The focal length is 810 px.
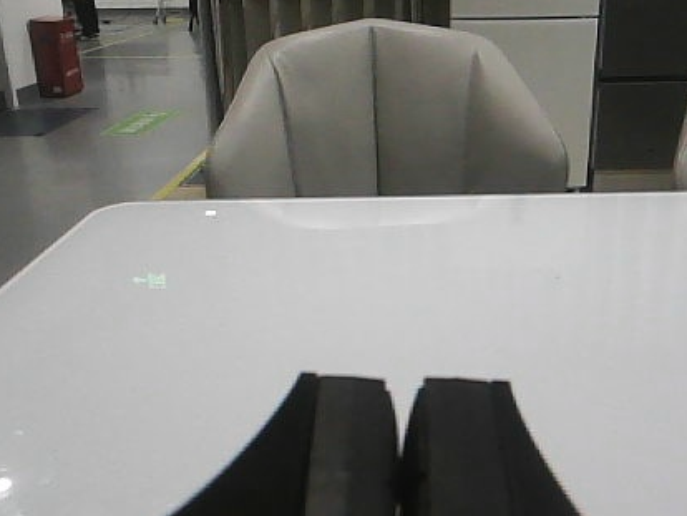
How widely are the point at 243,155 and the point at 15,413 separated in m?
0.615

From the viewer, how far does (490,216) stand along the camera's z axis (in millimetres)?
846

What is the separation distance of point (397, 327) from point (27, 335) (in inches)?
10.84

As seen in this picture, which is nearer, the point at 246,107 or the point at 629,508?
the point at 629,508

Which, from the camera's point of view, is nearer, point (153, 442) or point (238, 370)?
point (153, 442)

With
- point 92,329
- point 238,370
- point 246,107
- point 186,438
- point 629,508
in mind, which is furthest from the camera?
point 246,107

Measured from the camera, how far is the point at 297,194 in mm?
1156

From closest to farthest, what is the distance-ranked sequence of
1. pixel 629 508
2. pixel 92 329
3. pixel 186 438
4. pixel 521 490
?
pixel 521 490 < pixel 629 508 < pixel 186 438 < pixel 92 329

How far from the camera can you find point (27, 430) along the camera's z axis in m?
0.501

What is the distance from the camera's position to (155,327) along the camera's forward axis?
2.064 feet

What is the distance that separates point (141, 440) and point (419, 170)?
0.762 m

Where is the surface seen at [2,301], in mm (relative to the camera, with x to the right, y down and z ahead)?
(-278, 35, 696)

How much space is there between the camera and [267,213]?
89.4 centimetres

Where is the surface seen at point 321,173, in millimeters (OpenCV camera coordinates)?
(-32, -121, 1164)

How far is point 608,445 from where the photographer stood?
0.446 m

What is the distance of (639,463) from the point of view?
42.8 cm

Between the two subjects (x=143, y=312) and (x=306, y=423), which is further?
(x=143, y=312)

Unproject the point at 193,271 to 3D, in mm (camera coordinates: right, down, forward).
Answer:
(-133, 12, 738)

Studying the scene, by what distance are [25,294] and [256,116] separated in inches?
19.02

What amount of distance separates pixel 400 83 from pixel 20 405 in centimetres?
77.8

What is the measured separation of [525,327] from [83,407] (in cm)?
30.5

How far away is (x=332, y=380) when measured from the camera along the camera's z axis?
110 mm

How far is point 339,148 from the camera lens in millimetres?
1170
